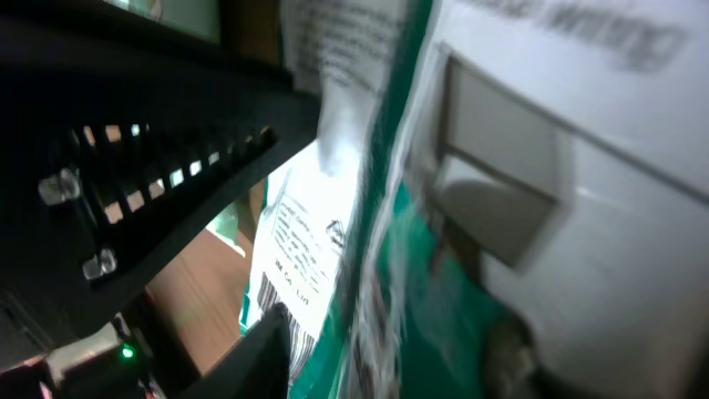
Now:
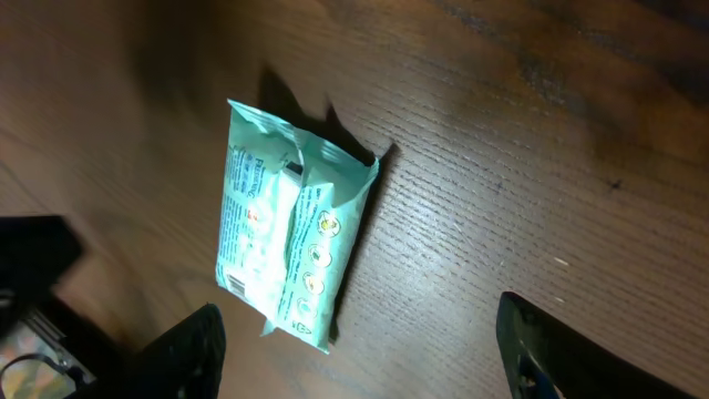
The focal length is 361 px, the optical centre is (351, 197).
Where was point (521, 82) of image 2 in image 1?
out of view
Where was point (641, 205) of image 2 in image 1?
out of view
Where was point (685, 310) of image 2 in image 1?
out of view
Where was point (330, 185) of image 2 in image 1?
out of view
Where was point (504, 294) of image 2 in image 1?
on the gripper
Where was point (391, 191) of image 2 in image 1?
out of view
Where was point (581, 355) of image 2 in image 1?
on the gripper
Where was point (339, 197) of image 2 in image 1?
out of view
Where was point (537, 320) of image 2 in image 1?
on the gripper
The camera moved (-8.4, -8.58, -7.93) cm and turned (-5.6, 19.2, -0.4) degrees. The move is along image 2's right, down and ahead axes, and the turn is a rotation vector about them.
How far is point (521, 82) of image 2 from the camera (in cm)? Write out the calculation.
Same point in image 1: out of view, so can't triangulate
Estimated depth: about 12.8 cm
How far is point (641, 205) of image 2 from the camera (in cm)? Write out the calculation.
Same point in image 1: out of view, so can't triangulate
Estimated depth: about 12.3 cm
